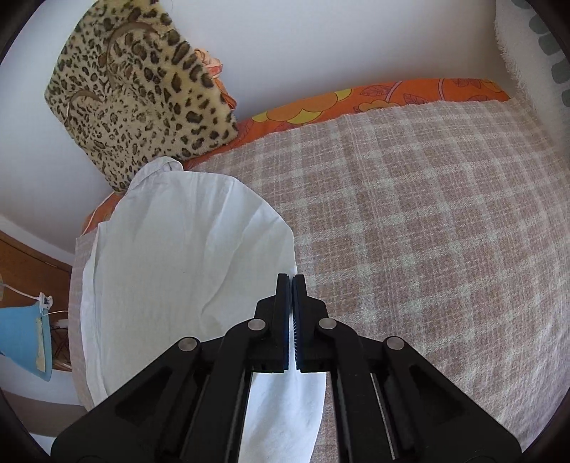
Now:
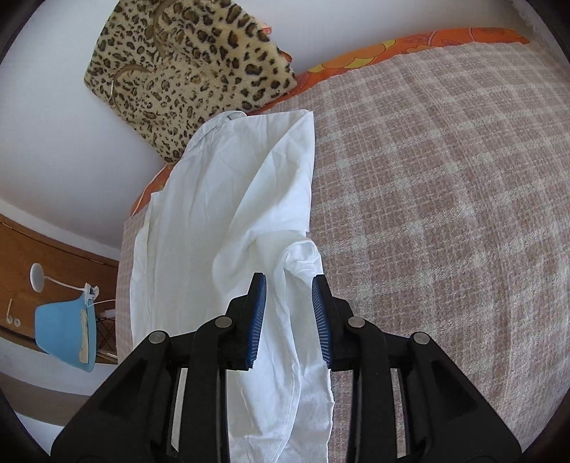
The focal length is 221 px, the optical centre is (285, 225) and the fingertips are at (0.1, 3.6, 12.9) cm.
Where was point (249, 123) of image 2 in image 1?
[182, 180]
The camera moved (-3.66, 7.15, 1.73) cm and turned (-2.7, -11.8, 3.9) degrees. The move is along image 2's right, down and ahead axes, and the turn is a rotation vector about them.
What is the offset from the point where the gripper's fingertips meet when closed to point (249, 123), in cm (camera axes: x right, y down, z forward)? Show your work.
Same point in image 1: (182, 180)
Lens distortion: too large to triangulate
Estimated depth ≈ 27.6 cm
Right of the camera ≈ -5.0 cm
Down from the camera ≈ -14.0 cm
Offset = (right, down, depth) - fingertips = (-5.0, -14.0, 27.6) - (0.1, 3.6, 12.9) = (-5.1, -17.6, 14.7) cm
Would the fingertips close on that exact spot? no
